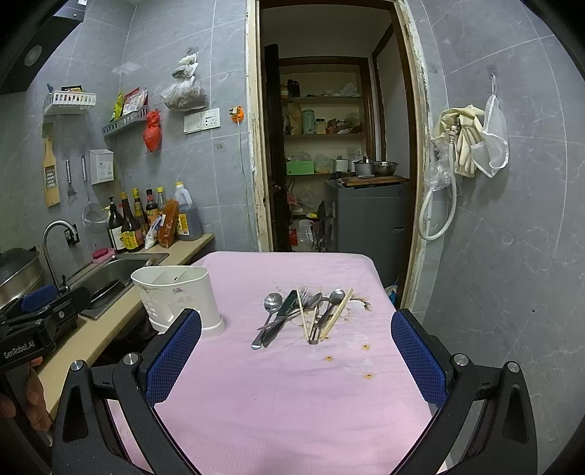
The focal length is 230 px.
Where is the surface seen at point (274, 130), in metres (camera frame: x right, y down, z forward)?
(-0.154, -0.901, 1.577)

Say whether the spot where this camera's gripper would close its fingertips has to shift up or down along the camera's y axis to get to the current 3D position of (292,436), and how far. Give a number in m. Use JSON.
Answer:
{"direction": "down", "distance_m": 0.201}

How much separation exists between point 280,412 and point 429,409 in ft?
0.680

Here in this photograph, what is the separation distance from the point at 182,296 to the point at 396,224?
4.181 ft

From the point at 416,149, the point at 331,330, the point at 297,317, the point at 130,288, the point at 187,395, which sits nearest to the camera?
the point at 187,395

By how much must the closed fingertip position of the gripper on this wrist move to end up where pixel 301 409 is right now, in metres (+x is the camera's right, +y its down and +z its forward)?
(0.010, 0.184, 0.118)

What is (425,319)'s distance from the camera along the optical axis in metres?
1.044

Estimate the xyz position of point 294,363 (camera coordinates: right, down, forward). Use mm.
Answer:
(2, 188, 328)

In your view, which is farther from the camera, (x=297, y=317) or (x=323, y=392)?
(x=297, y=317)

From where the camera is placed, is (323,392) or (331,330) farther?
(331,330)

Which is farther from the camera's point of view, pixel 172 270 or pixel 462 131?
pixel 462 131

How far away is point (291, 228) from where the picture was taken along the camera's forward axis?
6.287ft

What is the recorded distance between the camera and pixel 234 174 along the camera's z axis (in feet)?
2.879

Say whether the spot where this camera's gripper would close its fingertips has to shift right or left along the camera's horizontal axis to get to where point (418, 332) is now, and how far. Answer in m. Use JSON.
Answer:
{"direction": "right", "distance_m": 0.051}

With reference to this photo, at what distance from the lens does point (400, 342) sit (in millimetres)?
90

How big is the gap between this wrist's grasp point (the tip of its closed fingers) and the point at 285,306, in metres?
0.362

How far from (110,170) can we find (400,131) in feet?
5.825

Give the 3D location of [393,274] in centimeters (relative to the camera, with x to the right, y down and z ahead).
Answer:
(67.9, 19.0, 142.1)

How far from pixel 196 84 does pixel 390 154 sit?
4.963 ft

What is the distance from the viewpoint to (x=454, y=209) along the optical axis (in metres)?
0.729

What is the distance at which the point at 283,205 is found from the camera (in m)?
1.733

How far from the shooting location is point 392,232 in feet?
4.305

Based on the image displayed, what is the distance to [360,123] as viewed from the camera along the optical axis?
190.4 centimetres

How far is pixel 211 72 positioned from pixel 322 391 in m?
1.121

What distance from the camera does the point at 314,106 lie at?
191.0 centimetres

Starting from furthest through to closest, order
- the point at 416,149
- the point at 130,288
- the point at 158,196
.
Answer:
the point at 158,196 → the point at 416,149 → the point at 130,288

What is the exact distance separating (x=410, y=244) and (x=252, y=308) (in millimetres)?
858
